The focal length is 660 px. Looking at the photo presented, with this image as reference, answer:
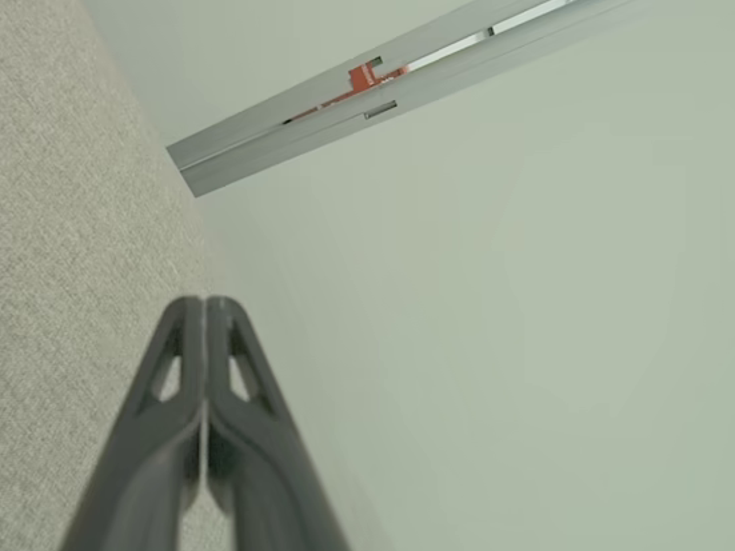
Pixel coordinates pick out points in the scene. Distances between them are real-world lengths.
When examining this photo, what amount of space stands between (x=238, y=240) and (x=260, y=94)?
18.2 centimetres

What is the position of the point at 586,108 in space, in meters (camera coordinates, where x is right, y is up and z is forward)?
(0.212, 0.169, 0.738)

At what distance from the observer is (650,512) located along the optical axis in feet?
3.45

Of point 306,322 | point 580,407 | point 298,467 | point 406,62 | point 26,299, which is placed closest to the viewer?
point 298,467

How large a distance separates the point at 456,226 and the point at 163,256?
509 millimetres

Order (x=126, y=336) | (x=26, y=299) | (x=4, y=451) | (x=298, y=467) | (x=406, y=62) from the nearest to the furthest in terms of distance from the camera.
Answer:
(x=298, y=467) → (x=4, y=451) → (x=26, y=299) → (x=126, y=336) → (x=406, y=62)

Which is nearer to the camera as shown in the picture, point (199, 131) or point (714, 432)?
point (199, 131)

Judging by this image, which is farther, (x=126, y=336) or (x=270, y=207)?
(x=270, y=207)

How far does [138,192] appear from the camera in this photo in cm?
32.8

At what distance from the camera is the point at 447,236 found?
80.2cm

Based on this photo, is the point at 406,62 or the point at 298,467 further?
the point at 406,62

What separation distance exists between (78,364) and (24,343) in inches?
1.14

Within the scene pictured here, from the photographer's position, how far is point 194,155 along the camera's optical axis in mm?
732

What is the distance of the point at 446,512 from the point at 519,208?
0.51 meters

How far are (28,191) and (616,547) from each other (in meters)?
1.09

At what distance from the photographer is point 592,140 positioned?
2.478ft

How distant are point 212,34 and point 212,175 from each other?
6.26 inches

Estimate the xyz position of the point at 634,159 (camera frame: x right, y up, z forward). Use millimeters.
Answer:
(266, 121, 769)

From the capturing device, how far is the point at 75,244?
25.2 cm

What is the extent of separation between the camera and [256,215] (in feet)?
2.54

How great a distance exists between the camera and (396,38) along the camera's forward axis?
2.248ft

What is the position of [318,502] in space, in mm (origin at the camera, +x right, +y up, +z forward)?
(-5, -24, 69)

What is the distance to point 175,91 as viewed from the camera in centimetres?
69.0
